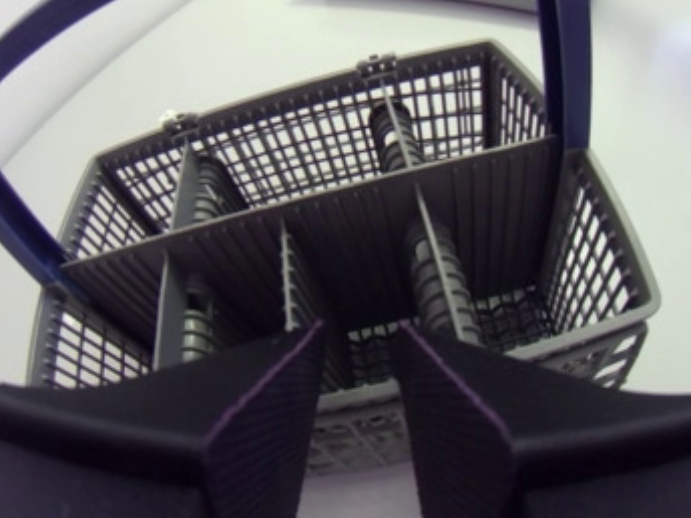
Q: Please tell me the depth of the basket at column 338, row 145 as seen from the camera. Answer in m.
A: About 0.230 m from the camera.
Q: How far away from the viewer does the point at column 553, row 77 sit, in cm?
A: 13.0 cm or so.
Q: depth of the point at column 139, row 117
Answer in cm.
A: Roughly 45.9 cm from the viewpoint.
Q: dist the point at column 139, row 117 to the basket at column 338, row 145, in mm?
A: 339 mm or so.
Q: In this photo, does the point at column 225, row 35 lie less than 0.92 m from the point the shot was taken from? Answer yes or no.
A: Yes.
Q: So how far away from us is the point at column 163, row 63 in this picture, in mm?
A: Roughly 528 mm from the viewpoint.
